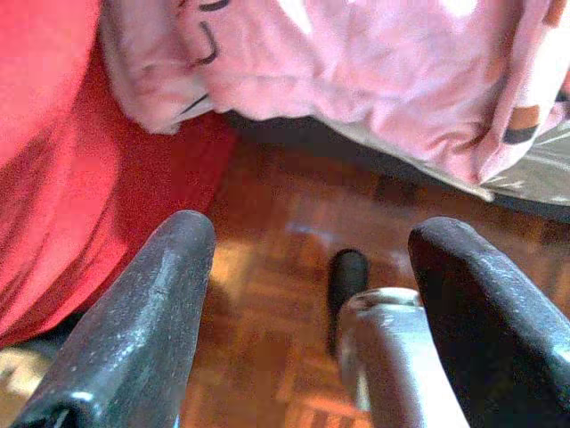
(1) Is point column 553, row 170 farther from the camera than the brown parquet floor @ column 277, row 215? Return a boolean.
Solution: False
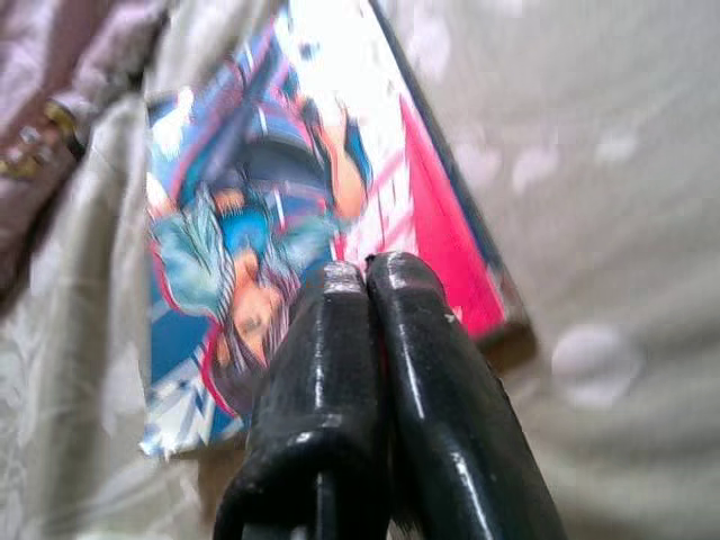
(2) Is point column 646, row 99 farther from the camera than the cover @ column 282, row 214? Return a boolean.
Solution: False
